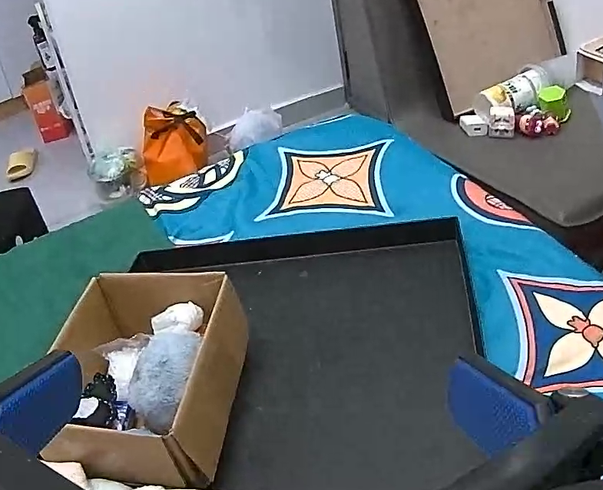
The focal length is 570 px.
When you look at this photo, can you tell me which of the two, the point at 46,183 or the point at 245,342, is positioned farther away from the camera that took it?
Answer:
the point at 46,183
When you look at this photo, can you tell me which of the two, the point at 418,72 or the point at 131,268, is positioned farther away from the camera that took it?
Answer:
the point at 418,72
When you look at this photo, can you tell me which of the two, the point at 184,296 or the point at 331,110, is positioned farther away from the camera that took it?
Answer:
the point at 331,110
Depth reading at the point at 112,179? A rough figure will do.
Answer:
160 cm
Please estimate how far the point at 245,342 lies from the point at 184,296. A rough figure will do.
Answer:
8 cm
